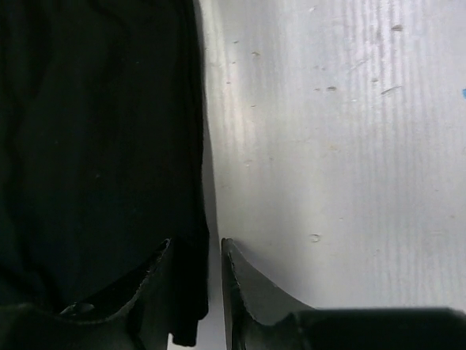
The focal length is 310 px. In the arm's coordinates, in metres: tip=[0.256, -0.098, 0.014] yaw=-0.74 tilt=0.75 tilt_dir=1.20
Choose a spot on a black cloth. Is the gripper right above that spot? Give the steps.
Black cloth: at (81, 136)
Spot straight below the gripper: (203, 241)
Gap right in the picture ≈ -0.067 m
Gap up in the picture ≈ 0.051 m
Picture right, in the arm's axes = (cos(yaw), sin(yaw)) = (cos(-0.74), sin(-0.74)) = (0.738, -0.674)
Picture up, in the arm's axes = (-sin(yaw), cos(yaw)) = (0.674, 0.738)
Move = gap right · picture right + gap up · picture up = -0.067 · (0.738, -0.674) + 0.051 · (0.674, 0.738) = (-0.015, 0.083) m
New position = tip + move = (0.256, -0.098) + (-0.015, 0.083) = (0.241, -0.015) m
Distance to move = √((-0.015)² + 0.083²) = 0.084 m
Lined up (within 0.02 m)? 0.084 ≥ 0.02, so no
